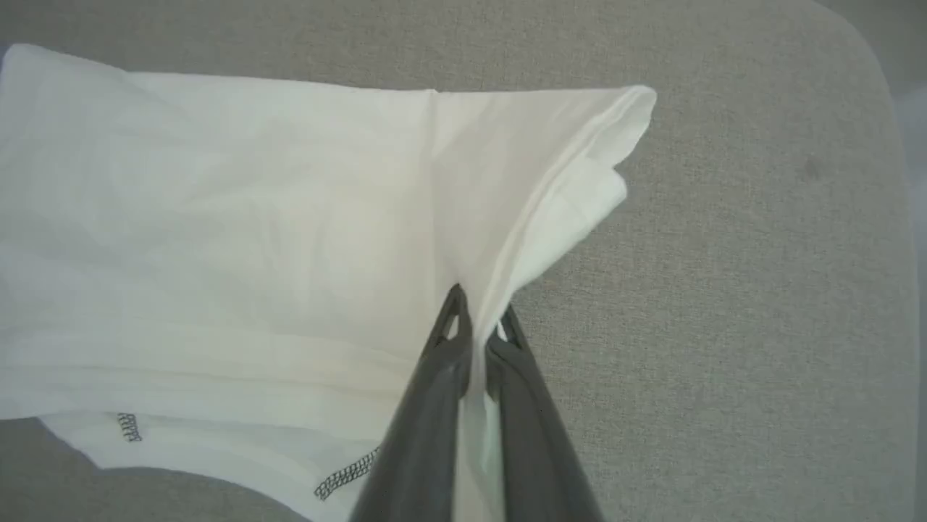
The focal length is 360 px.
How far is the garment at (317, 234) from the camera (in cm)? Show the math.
Real span ~ 19.2 cm
Opposite edges: (304, 430), (327, 85)
Apparent span = sqrt((327 - 304)**2 + (430 - 85)**2) = 346 px
Distance from the camera = focal length * real span / apparent span = 360 * 19.2 / 346 = 20.0 cm
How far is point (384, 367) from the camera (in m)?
0.18
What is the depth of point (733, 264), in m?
0.21
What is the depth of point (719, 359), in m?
0.20
